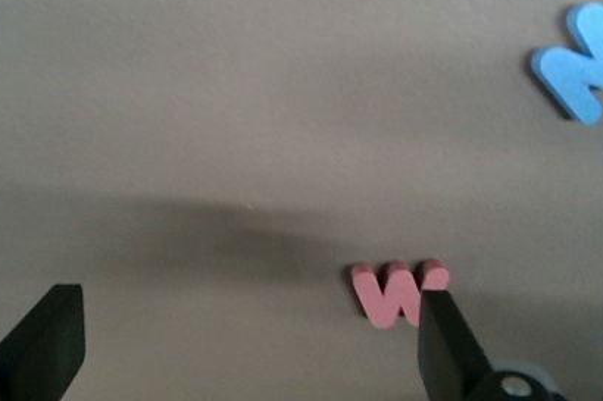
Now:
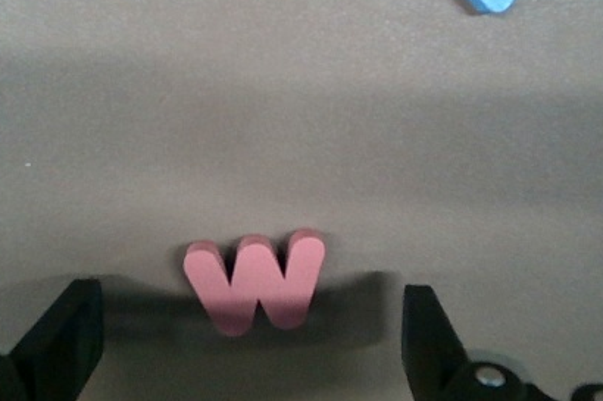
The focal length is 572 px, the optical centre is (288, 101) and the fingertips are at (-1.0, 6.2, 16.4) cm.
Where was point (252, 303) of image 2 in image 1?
[396, 308]
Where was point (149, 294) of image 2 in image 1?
[323, 295]
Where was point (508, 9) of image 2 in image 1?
[595, 122]
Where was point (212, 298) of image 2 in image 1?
[370, 303]
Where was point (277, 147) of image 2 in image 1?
[418, 203]
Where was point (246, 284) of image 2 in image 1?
[393, 295]
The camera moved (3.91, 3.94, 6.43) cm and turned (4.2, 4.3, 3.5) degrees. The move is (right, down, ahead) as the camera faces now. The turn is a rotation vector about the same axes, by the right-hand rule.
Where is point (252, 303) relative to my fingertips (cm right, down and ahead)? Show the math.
Same point in image 1: (396, 308)
Lens distortion: small
With the camera's turn undone = (396, 308) rotated by (-4.2, -4.3, -3.5) degrees = (368, 348)
Disparity in x = 368 - 252 = 116 px
Pixels from centre = 368 - 288 = 80 px
Depth = (focal length × move right - pixels from centre × move ahead) / disparity = (572 × 3.91 - 80 × 6.43) / 116 = (2236.52 - 514.4) / 116 = 1722.12 / 116 = 14.8 cm
Right of the camera = (x - centre x) × depth / focal length = (252 - 288) × 14.8 / 572 = -0.9 cm
Down from the camera = (y - centre y) × depth / focal length = (303 - 101) × 14.8 / 572 = 5.2 cm
Offset = (right, down, depth) - fingertips = (-0.9, 5.2, 14.8) - (-1.0, 6.2, 16.4) = (0.1, -1.0, -1.6) cm
If I closed now, would that point be between the fingertips? maybe
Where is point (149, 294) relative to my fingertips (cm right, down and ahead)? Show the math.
Same point in image 1: (323, 295)
Lens distortion: small
With the camera's turn undone = (323, 295) rotated by (-4.2, -4.3, -3.5) degrees = (294, 341)
Disparity in x = 294 - 149 = 145 px
Pixels from centre = 294 - 288 = 6 px
Depth = (focal length × move right - pixels from centre × move ahead) / disparity = (572 × 3.91 - 6 × 6.43) / 145 = (2236.52 - 38.58) / 145 = 2197.94 / 145 = 15.2 cm
Right of the camera = (x - centre x) × depth / focal length = (149 - 288) × 15.2 / 572 = -3.7 cm
Down from the camera = (y - centre y) × depth / focal length = (294 - 101) × 15.2 / 572 = 5.1 cm
Offset = (right, down, depth) - fingertips = (-3.7, 5.1, 15.2) - (-1.0, 6.2, 16.4) = (-2.7, -1.1, -1.2) cm
If I closed now, would that point be between the fingertips? maybe
